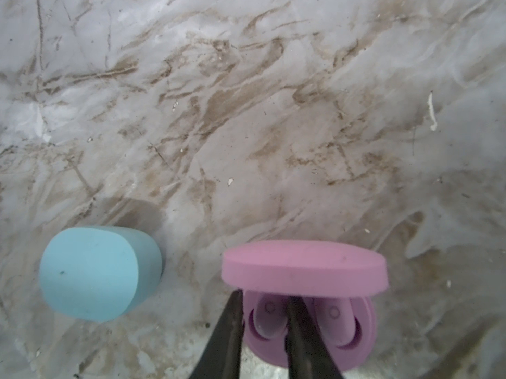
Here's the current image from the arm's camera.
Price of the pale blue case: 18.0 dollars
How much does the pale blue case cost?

The pale blue case costs 18.0 dollars.

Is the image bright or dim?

Dim

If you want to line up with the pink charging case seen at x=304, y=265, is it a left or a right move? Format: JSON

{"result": "right"}

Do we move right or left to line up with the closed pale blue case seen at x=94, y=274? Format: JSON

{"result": "left"}

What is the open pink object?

An earbud charging case

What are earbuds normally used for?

They are used for listening to audio privately.

